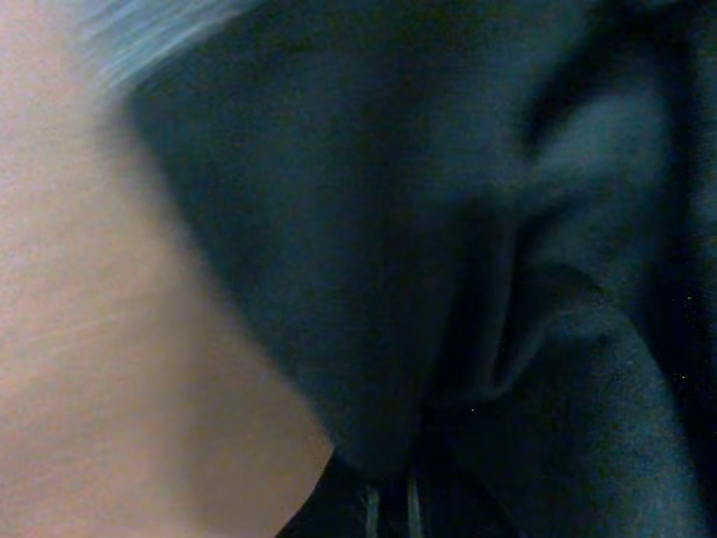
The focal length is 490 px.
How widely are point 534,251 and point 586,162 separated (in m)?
0.022

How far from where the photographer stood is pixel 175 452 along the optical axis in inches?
4.29

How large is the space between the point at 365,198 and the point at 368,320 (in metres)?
0.025

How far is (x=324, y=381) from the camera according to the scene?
10.0cm

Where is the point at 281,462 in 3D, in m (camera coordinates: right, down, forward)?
(-0.016, 0.041, 0.105)

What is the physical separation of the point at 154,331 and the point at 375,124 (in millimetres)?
67

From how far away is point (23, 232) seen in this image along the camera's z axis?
12.0 cm

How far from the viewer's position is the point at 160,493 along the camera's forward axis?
0.109 m

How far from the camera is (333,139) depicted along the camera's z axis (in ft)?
0.336

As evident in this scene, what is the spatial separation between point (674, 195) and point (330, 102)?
0.246ft

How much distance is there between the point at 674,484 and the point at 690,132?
0.072 m

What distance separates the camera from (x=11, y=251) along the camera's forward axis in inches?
4.74

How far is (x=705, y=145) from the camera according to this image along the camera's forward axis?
0.313 ft

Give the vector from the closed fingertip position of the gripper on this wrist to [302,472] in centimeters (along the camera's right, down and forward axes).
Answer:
(-1.9, 0.9, 0.9)

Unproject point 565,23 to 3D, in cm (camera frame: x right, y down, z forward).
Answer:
(4.5, -5.4, 10.2)

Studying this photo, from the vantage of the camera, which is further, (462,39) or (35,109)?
(35,109)

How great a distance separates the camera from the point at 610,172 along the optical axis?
0.097 metres

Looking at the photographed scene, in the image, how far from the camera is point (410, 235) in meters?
0.099

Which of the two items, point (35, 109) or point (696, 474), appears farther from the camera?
point (35, 109)

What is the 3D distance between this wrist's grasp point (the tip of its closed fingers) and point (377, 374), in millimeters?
14

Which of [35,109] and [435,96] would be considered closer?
[435,96]

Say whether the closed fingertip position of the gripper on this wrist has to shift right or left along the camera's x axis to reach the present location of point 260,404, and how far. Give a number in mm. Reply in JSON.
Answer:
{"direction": "left", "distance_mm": 28}

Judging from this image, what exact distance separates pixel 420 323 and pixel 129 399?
6.8 centimetres

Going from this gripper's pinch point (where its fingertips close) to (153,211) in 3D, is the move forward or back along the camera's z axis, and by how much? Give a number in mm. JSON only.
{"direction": "forward", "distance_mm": 19}

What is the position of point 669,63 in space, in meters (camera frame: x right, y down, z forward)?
(0.067, -0.044, 0.098)
